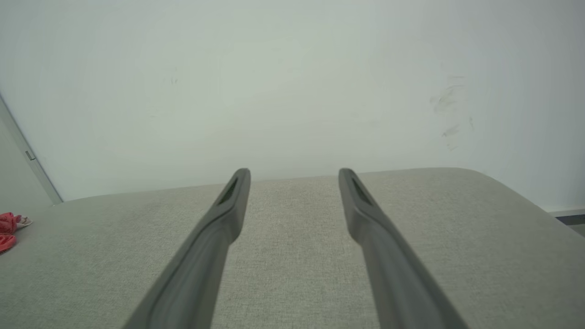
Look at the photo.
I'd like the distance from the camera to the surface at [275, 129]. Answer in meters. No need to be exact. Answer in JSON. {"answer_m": 0.65}
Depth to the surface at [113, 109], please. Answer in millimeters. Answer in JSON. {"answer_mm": 681}
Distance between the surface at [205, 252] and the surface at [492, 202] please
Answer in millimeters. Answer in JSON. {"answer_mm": 451}
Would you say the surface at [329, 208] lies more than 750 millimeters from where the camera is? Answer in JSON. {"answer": false}
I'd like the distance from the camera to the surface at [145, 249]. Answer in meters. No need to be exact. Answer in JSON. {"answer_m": 0.34}
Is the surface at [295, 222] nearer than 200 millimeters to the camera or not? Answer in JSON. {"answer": false}
